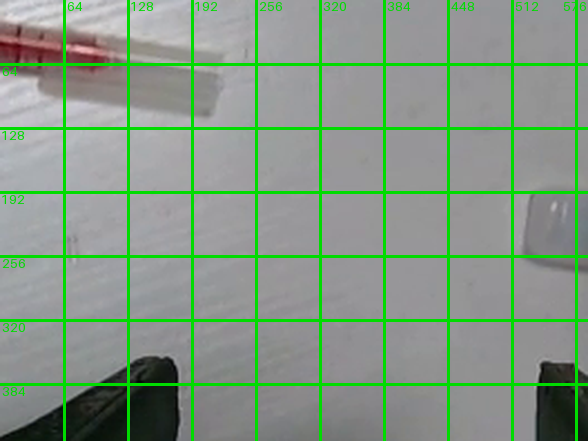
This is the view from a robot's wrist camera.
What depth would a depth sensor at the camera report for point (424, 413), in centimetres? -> 25.6cm
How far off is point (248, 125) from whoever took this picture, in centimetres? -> 24.1cm
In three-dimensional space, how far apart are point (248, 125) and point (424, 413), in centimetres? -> 9.8cm
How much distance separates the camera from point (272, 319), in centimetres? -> 24.2cm
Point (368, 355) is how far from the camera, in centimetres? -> 25.1cm
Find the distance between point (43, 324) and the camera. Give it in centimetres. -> 22.5cm
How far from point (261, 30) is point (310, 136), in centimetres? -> 3.1cm
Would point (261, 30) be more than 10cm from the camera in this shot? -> yes
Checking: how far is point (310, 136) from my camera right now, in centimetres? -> 24.7cm
